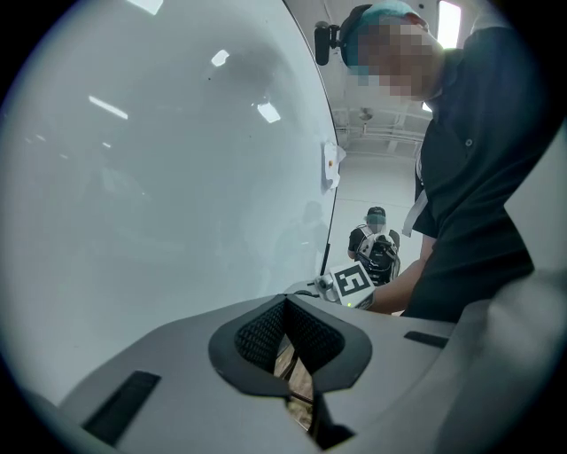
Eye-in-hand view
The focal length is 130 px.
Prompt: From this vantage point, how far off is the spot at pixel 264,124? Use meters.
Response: The depth is 0.169 m.

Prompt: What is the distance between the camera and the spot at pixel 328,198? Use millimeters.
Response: The spot at pixel 328,198 sits about 595 mm away.

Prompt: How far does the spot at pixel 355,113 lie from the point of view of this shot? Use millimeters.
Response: Close to 1422 mm.

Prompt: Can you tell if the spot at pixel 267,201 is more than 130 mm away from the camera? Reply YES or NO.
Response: YES

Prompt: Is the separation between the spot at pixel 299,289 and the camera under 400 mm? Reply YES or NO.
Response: YES

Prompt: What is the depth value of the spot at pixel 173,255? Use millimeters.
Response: Roughly 96 mm.

